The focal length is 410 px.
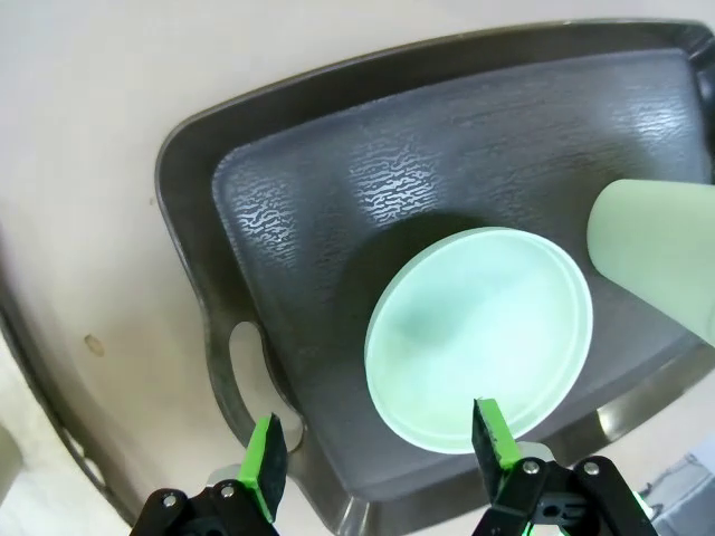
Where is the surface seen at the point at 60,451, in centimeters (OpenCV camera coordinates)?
(-18.6, 11.2, 19.5)

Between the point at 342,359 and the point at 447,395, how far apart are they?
0.204 ft

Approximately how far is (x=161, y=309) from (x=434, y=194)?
0.507 feet

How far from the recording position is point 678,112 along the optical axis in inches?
8.09

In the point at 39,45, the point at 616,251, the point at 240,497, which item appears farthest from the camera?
the point at 616,251

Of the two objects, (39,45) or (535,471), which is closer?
(535,471)

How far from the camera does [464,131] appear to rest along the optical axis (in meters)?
0.196

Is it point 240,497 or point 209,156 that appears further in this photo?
point 209,156

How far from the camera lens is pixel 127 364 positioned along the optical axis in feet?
0.657

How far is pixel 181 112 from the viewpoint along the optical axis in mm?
167

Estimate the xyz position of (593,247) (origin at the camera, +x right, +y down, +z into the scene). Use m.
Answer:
(0.147, -0.018, 0.216)

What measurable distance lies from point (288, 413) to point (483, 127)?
7.65 inches

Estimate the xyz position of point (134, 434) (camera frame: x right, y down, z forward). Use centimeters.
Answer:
(-13.5, 9.9, 21.5)

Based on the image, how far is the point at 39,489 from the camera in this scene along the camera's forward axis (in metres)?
0.192

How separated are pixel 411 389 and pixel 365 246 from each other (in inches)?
3.09

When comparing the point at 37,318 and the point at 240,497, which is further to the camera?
the point at 37,318

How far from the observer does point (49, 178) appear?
6.34 inches

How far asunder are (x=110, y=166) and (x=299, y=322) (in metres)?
0.127

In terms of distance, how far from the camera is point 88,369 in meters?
0.196

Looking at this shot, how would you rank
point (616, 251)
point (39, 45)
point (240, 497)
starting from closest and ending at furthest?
point (240, 497), point (39, 45), point (616, 251)

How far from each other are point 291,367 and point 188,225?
0.315 feet

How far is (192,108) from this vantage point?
0.551 ft

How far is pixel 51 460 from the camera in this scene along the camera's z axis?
19.3 cm
